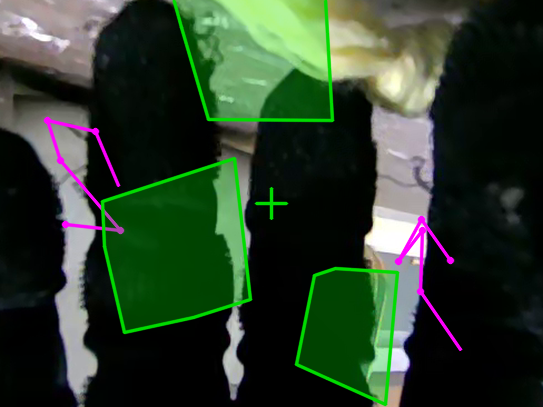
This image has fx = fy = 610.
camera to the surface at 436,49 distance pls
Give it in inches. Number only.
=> 4.0
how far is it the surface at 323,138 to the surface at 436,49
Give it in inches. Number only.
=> 0.9
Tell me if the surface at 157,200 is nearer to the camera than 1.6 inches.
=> no
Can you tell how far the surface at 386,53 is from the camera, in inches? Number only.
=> 3.8
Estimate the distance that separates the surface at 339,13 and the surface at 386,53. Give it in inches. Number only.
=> 0.4
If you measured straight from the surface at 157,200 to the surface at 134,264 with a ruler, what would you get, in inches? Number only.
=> 0.4
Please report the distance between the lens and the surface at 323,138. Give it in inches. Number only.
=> 4.2
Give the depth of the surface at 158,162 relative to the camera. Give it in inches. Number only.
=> 3.9
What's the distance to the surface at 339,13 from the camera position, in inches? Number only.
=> 3.5
